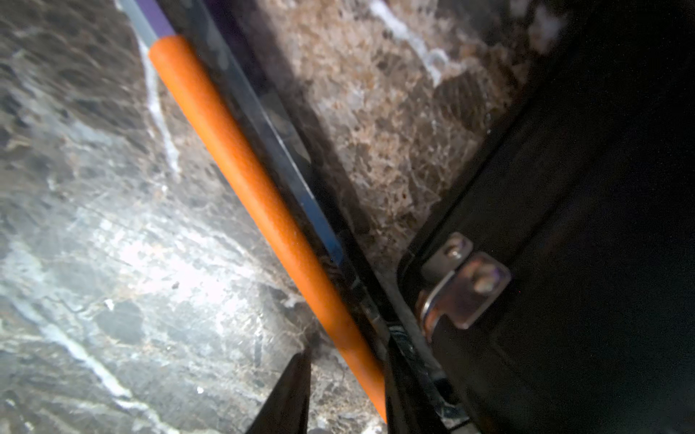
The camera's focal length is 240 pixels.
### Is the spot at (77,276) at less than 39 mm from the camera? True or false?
false

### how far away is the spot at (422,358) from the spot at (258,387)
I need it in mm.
Around 72 mm.

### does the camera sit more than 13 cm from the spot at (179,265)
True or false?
false

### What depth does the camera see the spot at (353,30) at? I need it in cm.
Approximately 7.2 cm.

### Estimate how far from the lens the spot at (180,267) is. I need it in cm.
Depth: 8.6 cm.

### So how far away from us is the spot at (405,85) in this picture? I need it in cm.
7.8 cm.

